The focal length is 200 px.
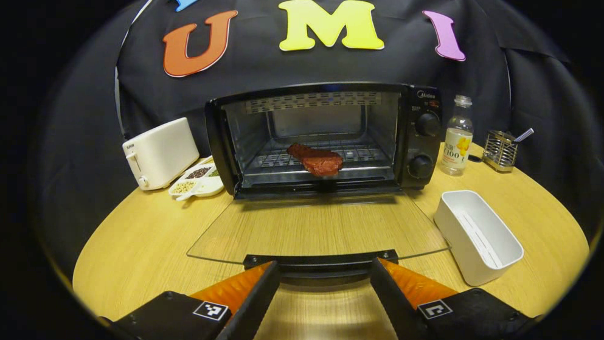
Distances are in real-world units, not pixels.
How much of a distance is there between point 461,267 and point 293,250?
198mm

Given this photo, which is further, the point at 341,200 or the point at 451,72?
the point at 451,72

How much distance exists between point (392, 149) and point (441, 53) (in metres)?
0.607

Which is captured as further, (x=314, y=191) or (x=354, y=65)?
(x=354, y=65)

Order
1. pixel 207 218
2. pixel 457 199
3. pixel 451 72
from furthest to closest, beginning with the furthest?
pixel 451 72 → pixel 207 218 → pixel 457 199

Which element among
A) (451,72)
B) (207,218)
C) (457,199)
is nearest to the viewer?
(457,199)

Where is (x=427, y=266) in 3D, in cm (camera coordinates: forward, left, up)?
(15.1, -13.1, -11.6)

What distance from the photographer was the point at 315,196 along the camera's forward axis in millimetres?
291

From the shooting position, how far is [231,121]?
0.276m

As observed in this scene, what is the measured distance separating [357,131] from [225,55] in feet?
1.687

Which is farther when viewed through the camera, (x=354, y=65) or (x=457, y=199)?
(x=354, y=65)

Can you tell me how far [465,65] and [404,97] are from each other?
0.642m

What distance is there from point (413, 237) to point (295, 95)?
24.9 centimetres

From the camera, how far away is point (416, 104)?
20.2 centimetres

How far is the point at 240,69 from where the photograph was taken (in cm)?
52.5

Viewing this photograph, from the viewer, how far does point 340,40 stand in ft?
1.565

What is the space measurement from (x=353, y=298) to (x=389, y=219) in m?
0.135

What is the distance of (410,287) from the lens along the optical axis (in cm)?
8.1

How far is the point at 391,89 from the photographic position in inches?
8.05

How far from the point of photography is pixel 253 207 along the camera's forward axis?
307 millimetres

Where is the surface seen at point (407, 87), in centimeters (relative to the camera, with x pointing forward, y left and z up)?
(19.7, -12.7, 12.2)

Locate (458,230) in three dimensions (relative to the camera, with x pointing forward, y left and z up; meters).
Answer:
(0.152, -0.169, -0.073)

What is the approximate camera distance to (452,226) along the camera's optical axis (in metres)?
0.165
